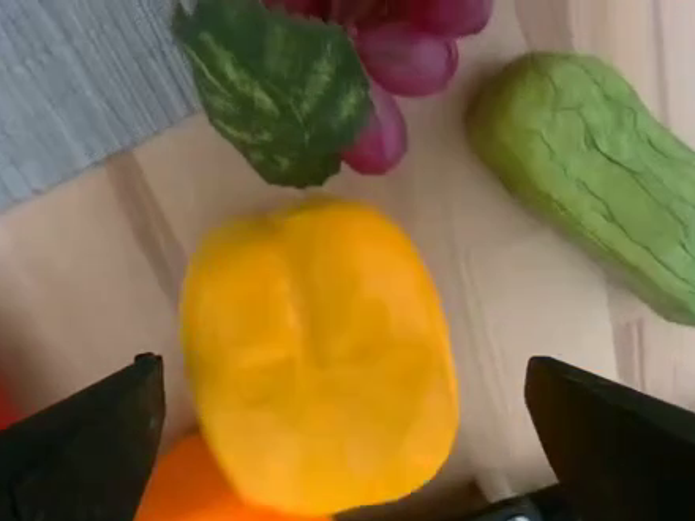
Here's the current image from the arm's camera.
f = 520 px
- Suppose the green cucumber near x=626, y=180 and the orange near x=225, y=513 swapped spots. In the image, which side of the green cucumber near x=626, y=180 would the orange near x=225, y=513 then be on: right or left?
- Right.
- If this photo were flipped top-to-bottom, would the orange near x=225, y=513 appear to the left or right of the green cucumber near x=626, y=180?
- Left.
